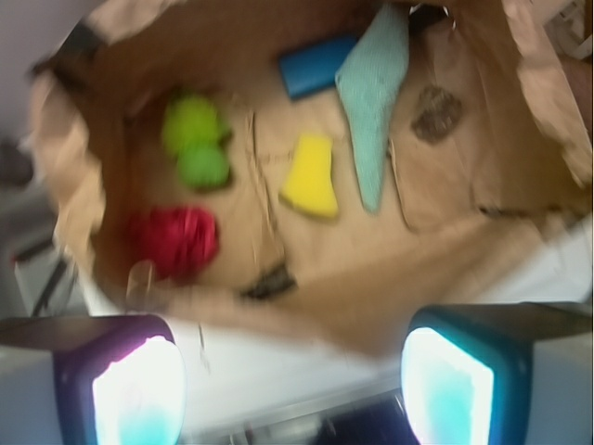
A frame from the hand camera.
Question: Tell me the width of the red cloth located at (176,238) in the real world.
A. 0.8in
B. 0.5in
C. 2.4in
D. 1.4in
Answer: C.

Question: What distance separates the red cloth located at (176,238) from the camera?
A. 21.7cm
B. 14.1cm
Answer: A.

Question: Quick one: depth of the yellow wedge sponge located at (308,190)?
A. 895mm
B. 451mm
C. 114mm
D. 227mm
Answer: D.

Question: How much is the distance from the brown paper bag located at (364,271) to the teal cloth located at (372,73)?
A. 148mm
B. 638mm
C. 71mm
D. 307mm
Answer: A.

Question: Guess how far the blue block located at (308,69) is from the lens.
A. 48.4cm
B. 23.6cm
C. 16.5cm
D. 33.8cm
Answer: B.

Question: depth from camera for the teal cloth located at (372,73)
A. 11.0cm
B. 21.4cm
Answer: B.

